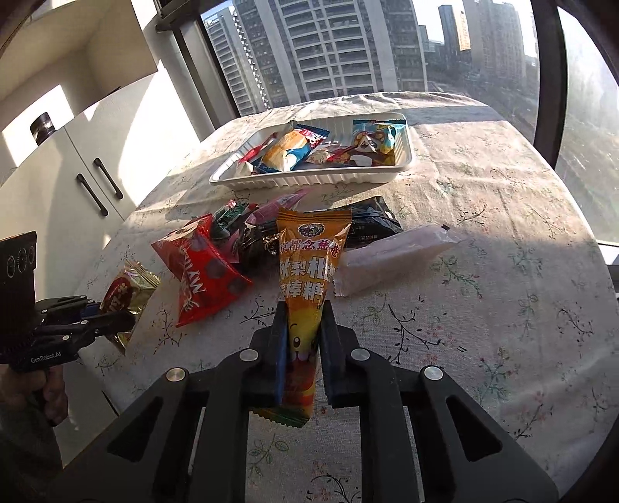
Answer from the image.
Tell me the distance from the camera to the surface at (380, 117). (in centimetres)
35.2 cm

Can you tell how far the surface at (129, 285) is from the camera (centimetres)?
18.0 cm

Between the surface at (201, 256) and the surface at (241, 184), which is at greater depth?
The surface at (241, 184)

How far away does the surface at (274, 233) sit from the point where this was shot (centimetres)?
19.8 cm

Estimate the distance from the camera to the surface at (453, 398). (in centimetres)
5.1 cm

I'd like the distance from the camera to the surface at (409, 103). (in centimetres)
45.9 cm

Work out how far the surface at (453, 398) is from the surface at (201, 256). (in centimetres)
19.5 cm

